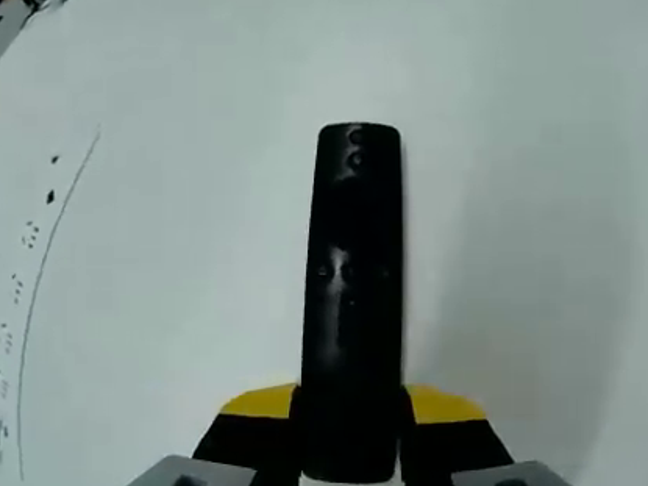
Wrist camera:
farther from camera: the surface at (x=227, y=419) than the surface at (x=497, y=42)? Reply YES or NO.
Answer:
NO.
farther from camera: the surface at (x=441, y=21) than the surface at (x=202, y=305)? Reply YES or NO.
Answer:
YES.
How far does the surface at (x=158, y=260) lie from the point of view of this shot?
Answer:
About 15.7 cm.
Can you tell how far the surface at (x=584, y=86) is from the camera?
Answer:
About 14.8 cm.
Compute the depth of the surface at (x=505, y=78) in camera coordinates.
Answer:
About 15.6 cm.
